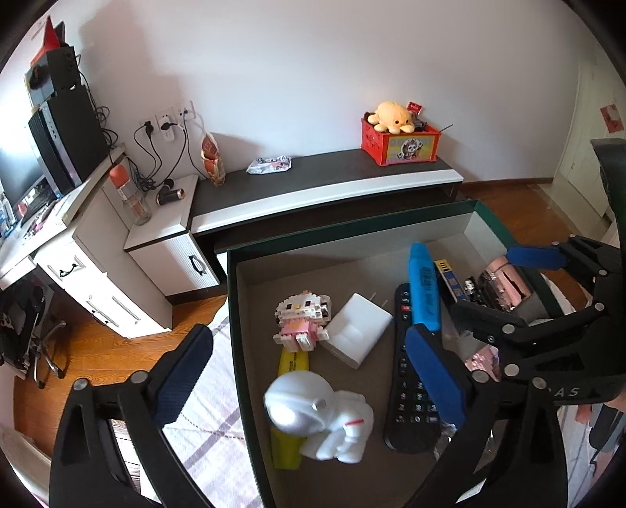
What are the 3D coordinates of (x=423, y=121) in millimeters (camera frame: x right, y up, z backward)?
(570, 667, -950)

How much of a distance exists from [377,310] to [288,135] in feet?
3.306

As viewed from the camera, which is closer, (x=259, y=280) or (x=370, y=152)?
(x=259, y=280)

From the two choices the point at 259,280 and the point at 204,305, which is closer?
the point at 259,280

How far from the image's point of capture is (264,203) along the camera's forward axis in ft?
2.794

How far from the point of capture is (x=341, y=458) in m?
0.104

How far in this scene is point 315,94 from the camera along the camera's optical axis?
0.864 meters

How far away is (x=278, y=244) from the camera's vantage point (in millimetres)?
208

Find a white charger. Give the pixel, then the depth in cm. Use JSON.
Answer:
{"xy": [358, 334], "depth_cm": 17.4}

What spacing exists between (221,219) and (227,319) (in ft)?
2.188

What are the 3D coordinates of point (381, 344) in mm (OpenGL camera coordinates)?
(62, -74, -189)

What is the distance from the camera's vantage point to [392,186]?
869 mm

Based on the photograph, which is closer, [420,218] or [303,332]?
[303,332]

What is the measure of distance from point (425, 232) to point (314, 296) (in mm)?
148

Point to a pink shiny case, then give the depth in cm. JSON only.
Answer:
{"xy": [505, 281], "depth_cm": 17.2}

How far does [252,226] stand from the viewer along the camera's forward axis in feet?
2.924

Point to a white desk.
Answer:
[78,242]

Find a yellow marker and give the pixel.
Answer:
[292,365]

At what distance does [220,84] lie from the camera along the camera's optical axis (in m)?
0.737

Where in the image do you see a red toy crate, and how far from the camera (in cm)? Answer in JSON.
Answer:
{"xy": [399, 143], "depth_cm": 89.9}

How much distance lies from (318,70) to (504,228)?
0.966 metres

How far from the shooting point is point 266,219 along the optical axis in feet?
2.920

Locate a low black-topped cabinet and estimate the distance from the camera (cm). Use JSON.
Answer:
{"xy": [321, 184], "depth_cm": 90.0}
